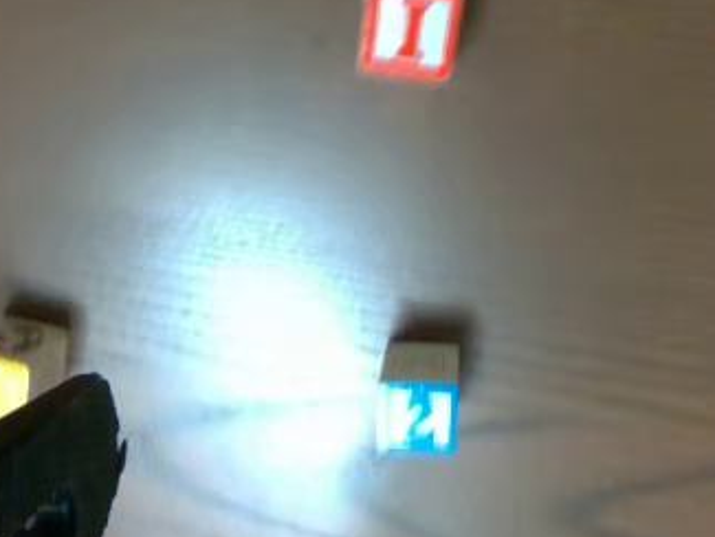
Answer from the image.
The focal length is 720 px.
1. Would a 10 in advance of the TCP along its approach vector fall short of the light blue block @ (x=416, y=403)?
No.
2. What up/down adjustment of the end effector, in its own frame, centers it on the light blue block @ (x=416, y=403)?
4.7 in down.
